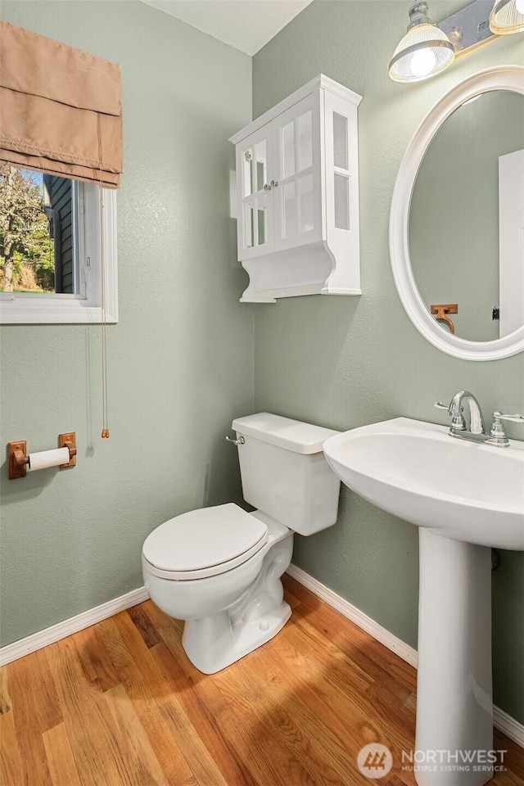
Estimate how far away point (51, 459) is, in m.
1.54
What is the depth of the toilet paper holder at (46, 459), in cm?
151.2
